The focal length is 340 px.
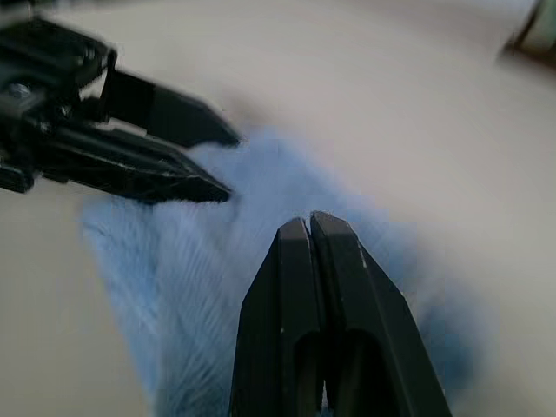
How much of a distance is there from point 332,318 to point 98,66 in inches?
6.35

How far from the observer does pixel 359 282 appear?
6.5 centimetres

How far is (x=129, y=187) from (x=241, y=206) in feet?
0.15

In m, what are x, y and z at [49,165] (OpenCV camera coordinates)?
(-0.088, -0.016, 0.133)

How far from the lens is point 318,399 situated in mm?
62

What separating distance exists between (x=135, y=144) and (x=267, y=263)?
0.09 metres

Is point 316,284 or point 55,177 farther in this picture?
point 55,177

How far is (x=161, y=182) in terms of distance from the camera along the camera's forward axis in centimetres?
13.8

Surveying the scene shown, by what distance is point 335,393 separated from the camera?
0.205 ft

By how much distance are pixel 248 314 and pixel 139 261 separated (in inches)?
2.81

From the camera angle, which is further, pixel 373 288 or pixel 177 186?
pixel 177 186

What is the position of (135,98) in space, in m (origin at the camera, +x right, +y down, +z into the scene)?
(-0.074, -0.059, 0.184)

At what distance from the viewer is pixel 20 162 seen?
130mm

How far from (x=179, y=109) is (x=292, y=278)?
0.15 m

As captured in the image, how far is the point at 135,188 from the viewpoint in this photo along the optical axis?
0.462 feet

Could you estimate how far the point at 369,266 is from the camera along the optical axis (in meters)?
0.07

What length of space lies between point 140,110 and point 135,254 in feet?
0.32

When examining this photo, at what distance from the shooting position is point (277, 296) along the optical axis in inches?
2.60

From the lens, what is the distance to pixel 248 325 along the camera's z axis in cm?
6.3

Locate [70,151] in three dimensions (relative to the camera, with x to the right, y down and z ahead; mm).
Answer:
(-77, -21, 130)

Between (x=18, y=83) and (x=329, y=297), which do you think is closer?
(x=329, y=297)

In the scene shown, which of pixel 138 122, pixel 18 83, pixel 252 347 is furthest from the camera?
pixel 138 122

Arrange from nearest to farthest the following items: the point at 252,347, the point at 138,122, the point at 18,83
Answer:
the point at 252,347
the point at 18,83
the point at 138,122
